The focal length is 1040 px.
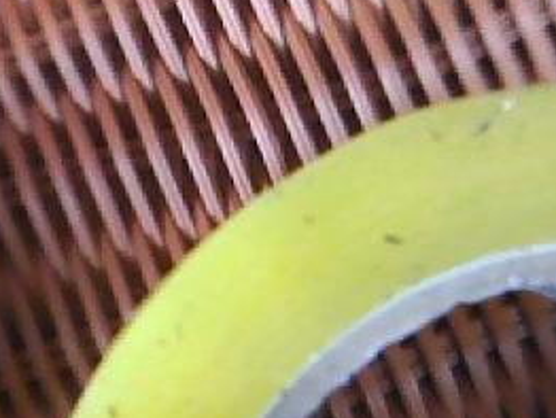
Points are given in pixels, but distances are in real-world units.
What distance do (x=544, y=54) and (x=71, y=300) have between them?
0.086 meters

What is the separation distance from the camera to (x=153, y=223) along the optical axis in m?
0.173

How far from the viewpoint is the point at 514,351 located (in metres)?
0.168

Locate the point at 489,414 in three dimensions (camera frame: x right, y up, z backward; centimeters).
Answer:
(3.3, -3.2, -16.7)

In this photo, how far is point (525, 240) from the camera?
0.093 metres

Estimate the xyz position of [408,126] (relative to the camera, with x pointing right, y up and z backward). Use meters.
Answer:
(0.011, 0.007, -0.094)

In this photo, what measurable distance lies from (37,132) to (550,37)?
85 millimetres

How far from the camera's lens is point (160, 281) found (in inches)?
6.75

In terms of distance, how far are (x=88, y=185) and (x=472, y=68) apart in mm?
65

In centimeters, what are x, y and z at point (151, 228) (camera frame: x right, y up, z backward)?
(-2.1, -0.3, -17.3)

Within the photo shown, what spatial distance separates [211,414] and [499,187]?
3.2 centimetres

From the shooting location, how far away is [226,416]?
0.089 metres

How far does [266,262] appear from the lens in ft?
0.300

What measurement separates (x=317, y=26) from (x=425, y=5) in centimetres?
1.8

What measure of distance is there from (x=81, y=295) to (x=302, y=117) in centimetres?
4.7

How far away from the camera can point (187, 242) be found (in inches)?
6.78

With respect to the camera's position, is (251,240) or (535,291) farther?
(535,291)

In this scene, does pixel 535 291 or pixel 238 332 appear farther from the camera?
pixel 535 291

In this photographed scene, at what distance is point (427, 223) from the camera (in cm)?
9.3

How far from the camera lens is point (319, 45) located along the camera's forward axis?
17.6 cm
